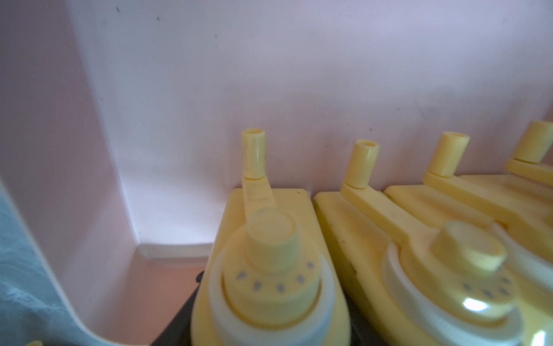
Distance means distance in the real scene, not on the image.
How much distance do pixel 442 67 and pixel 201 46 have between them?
121mm

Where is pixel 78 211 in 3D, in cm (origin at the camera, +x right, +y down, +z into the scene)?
(-8.6, 1.7, 8.7)

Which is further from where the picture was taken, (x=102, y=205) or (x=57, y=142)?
(x=102, y=205)

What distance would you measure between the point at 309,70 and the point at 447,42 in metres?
0.070

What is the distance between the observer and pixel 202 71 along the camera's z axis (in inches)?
3.51

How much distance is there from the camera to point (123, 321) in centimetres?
10.6

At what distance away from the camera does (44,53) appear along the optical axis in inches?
2.77

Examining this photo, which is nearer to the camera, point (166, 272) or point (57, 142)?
point (57, 142)

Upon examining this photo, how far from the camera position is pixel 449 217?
95 mm

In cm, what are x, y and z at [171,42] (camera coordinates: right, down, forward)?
(-4.3, -5.1, 8.3)

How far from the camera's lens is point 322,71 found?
0.311 feet

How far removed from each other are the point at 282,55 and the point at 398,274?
93mm

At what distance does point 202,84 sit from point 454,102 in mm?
137

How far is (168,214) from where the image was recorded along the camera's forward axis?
11.9cm

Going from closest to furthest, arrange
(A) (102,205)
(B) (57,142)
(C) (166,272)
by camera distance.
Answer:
(B) (57,142) < (A) (102,205) < (C) (166,272)

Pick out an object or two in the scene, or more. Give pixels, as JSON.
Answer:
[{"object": "endmost yellow sharpener", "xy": [269, 270]}]

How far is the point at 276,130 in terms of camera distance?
4.10 inches

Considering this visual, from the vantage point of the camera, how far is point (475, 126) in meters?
0.117
